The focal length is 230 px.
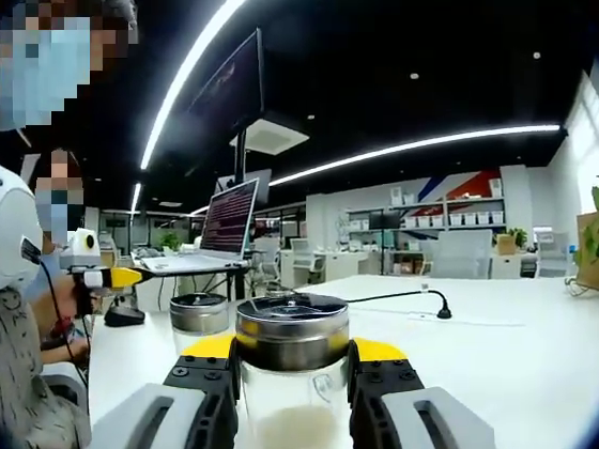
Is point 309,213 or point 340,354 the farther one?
point 309,213

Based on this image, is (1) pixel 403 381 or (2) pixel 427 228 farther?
(2) pixel 427 228

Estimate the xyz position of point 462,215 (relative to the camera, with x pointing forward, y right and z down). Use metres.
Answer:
(3.953, 3.549, -0.247)

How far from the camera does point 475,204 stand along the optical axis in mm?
3736

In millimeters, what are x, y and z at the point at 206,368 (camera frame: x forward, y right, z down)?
(67, -35, 54)

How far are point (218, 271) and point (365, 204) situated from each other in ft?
17.327

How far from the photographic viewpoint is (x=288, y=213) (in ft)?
19.614

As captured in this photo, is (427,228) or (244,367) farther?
(427,228)

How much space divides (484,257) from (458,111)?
105.44 inches

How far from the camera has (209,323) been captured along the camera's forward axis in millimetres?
161

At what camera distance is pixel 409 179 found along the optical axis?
5221 millimetres

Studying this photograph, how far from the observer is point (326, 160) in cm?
444.0

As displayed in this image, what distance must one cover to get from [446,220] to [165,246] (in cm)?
535.0

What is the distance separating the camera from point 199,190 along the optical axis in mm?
4863

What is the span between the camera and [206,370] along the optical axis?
0.216 ft

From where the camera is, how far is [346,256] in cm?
357.8

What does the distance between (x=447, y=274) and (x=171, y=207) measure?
536.8 centimetres

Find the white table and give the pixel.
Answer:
[511,344]
